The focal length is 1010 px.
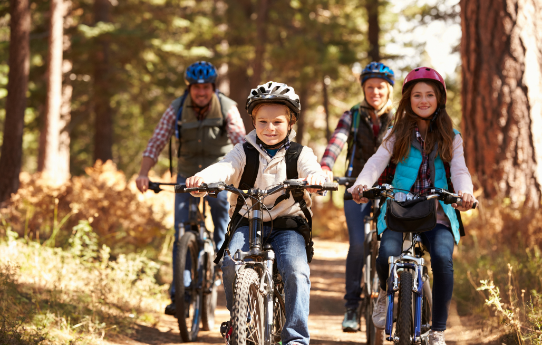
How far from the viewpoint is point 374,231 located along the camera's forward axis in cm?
1039

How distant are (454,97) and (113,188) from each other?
74.8 feet

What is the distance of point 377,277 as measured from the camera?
949cm

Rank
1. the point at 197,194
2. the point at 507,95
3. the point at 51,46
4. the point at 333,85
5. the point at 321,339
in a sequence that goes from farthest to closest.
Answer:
the point at 333,85, the point at 51,46, the point at 507,95, the point at 321,339, the point at 197,194

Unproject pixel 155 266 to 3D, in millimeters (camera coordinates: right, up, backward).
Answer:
(-1440, -1170, -12672)

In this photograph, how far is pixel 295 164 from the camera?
7.57m

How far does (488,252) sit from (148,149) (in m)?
4.71

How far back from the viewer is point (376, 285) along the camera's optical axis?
9656mm

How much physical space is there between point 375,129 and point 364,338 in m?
2.32

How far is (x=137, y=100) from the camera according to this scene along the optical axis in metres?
38.7

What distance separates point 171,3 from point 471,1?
24.3 m

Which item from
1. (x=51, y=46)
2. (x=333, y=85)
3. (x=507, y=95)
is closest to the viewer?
(x=507, y=95)

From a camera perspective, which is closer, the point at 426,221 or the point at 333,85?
the point at 426,221

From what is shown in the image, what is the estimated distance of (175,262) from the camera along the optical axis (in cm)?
1024

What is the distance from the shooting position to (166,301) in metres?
13.4

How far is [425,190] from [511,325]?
1.29 meters

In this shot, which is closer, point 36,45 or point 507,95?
point 507,95

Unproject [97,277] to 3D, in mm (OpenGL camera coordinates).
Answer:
(-2053, -1241, -12016)

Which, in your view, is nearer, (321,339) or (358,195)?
(358,195)

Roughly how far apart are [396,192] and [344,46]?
26928 millimetres

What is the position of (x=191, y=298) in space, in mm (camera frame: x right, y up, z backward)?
(-856, -1354, -10867)

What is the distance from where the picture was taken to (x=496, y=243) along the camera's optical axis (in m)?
13.7

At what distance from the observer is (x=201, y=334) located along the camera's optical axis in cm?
1130
